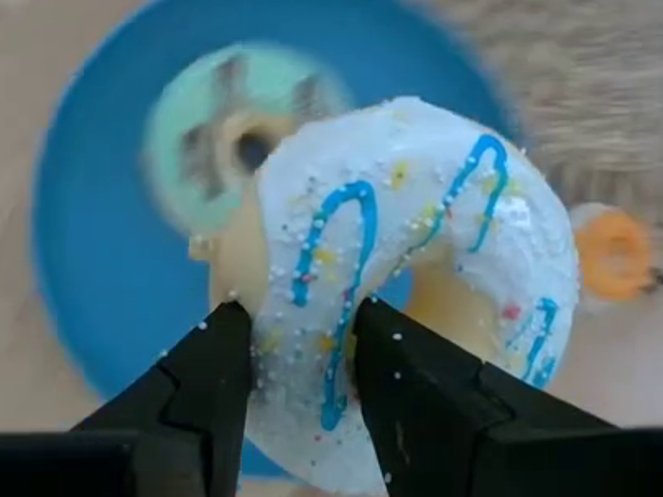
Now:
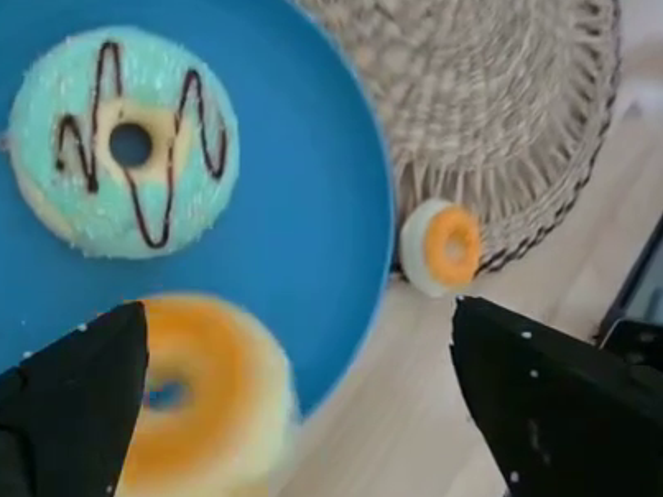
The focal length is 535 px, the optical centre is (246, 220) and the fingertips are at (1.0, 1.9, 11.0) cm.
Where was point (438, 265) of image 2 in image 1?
[594, 278]
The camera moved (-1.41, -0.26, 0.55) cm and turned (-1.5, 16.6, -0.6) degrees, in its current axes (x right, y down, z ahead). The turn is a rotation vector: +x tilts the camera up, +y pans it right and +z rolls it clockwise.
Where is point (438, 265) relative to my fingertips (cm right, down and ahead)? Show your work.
Same point in image 1: (594, 278)
Lens distortion: small, but the point shifts too little to triangulate reliably
Estimated depth ≈ 27.0 cm
Right of the camera = (x - centre x) · depth / focal length = (438 - 246) · 27.0 / 535 = 9.7 cm
Down from the camera = (y - centre y) · depth / focal length = (265 - 220) · 27.0 / 535 = 2.3 cm
From the fingertips = (right, down, depth) - fingertips = (9.7, 2.3, 27.0) - (1.0, 1.9, 11.0) = (8.7, 0.4, 16.0) cm
Would closing now pinch that exact spot? no
